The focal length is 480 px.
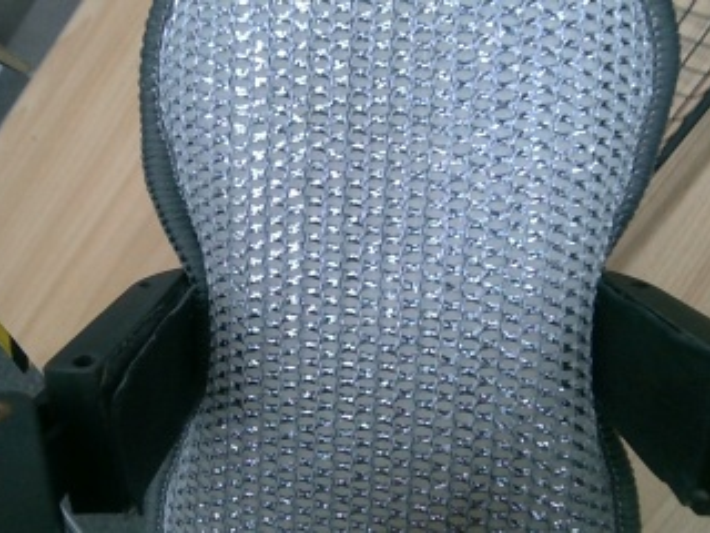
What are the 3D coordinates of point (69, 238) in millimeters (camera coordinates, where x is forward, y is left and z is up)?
(328, 200, 19)

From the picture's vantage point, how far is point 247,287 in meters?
0.080

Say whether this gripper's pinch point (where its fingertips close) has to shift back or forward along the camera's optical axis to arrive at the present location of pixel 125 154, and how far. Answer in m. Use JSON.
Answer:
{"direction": "forward", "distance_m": 0.210}

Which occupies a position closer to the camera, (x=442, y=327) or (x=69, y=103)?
(x=442, y=327)

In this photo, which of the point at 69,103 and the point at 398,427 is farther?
the point at 69,103

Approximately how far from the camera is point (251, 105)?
7.6 centimetres

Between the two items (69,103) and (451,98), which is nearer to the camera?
(451,98)

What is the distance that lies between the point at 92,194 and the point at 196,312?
0.297 metres

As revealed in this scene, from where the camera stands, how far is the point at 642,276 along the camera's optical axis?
225mm

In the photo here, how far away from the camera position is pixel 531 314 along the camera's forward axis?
0.081 meters

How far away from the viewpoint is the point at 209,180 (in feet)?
0.258

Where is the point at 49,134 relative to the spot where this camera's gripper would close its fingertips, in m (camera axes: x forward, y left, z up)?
(0.235, 0.233, 0.107)

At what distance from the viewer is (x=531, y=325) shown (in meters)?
0.081

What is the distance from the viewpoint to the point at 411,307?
0.080 metres

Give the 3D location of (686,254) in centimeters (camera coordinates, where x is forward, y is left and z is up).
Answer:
(22.2, -14.9, 0.5)

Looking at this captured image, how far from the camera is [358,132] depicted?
0.252 ft

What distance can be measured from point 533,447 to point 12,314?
37.4cm

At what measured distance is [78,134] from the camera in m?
0.340

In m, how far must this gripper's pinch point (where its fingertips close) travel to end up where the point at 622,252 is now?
0.167

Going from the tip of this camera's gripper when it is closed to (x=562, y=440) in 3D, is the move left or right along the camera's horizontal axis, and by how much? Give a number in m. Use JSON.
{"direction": "right", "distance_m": 0.031}

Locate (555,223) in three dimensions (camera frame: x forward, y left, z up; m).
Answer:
(0.079, -0.032, 0.007)

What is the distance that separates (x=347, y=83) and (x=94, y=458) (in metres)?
0.064

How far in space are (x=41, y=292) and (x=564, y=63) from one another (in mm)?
362

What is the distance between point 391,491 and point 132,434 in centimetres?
4.4

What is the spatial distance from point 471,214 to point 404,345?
24mm
